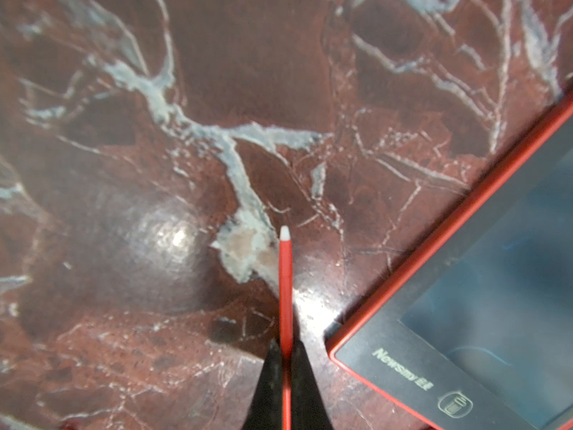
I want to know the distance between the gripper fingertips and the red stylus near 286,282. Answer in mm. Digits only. 32
